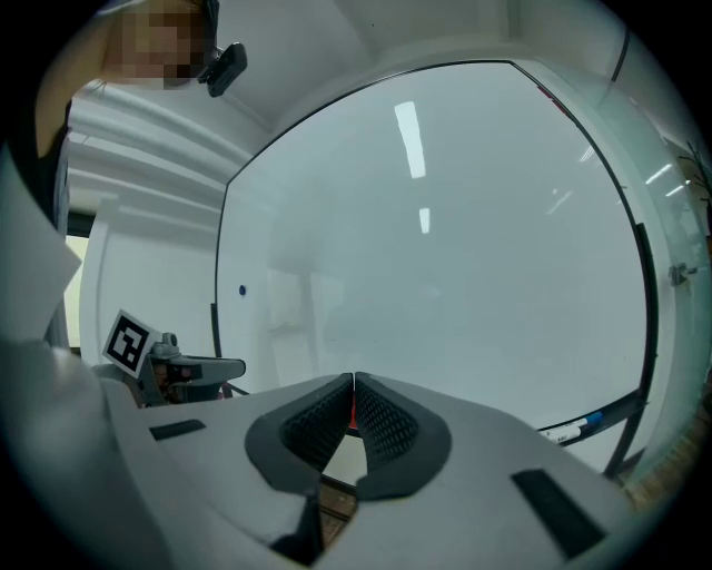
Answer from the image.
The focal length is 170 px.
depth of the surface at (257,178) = 49.4 centimeters
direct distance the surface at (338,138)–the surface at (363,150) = 10.4 centimeters
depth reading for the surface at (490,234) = 19.8 centimeters
